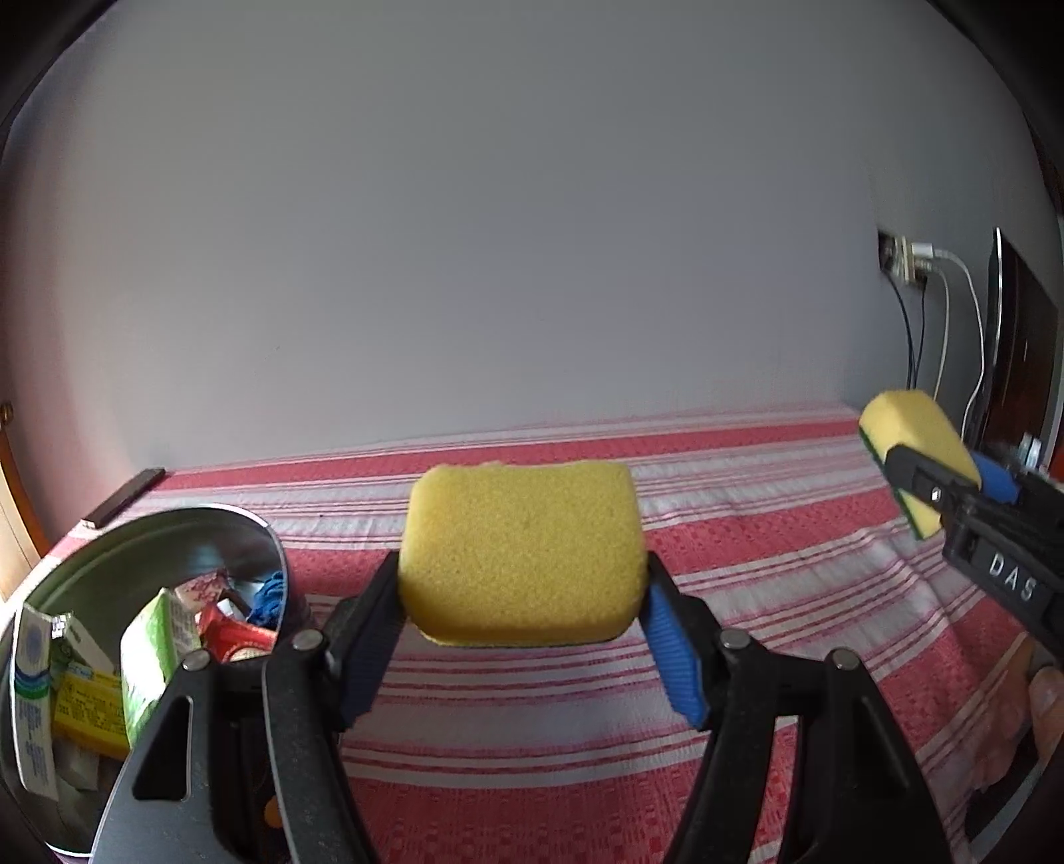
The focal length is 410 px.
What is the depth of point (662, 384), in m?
0.467
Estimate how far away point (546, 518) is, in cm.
10.7
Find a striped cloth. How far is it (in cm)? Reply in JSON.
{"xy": [764, 551], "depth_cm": 23.6}
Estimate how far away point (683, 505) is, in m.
0.298
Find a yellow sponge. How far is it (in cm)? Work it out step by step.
Position in the image: (523, 555)
Edges: (398, 558), (646, 551)
Size in pixels = √((646 − 398)² + (558 − 551)²) = 248 px
Real size ≈ 6.5 cm
Depth = focal length × real size ÷ size in pixels = 410 × 6.5 ÷ 248 = 10.7 cm
